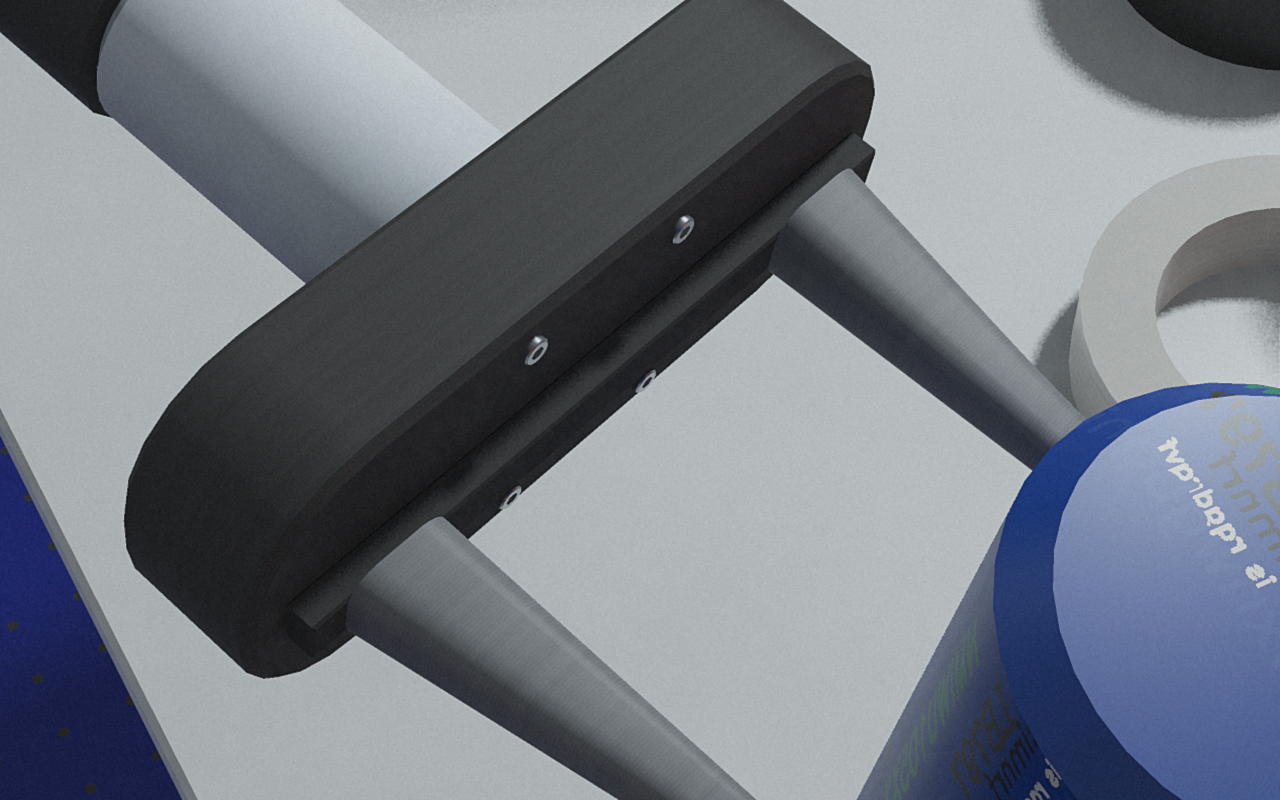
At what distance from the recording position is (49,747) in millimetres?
1447

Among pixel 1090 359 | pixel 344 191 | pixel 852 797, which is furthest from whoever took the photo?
pixel 1090 359

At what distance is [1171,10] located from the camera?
67.8 centimetres

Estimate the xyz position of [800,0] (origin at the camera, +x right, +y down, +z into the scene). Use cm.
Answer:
(4.8, -12.0, 69.9)

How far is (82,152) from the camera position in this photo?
0.669 metres

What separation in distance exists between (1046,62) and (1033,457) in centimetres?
32.6

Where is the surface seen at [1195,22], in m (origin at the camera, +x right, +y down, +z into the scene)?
(0.161, -0.109, 0.675)

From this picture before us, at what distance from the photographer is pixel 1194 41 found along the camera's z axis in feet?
2.231

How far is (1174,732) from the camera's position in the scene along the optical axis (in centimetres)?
27.9

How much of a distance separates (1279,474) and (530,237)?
0.117 meters

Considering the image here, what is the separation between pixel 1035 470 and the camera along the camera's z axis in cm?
30.4

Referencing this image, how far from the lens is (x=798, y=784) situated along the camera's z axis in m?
0.543

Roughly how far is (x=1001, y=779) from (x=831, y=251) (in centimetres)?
11.9

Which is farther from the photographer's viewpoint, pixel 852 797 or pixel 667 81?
pixel 852 797

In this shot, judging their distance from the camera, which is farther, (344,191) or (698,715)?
(698,715)

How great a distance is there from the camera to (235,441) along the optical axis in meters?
0.331

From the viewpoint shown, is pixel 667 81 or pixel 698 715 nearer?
pixel 667 81

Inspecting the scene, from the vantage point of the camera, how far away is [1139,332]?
59.0cm

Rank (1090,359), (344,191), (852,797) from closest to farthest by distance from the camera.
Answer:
(344,191), (852,797), (1090,359)

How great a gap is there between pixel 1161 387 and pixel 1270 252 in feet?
0.240

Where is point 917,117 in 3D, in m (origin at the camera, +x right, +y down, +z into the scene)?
(0.080, -0.081, 0.669)

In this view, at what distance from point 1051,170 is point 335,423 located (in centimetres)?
36.8

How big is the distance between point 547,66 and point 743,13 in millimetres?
304
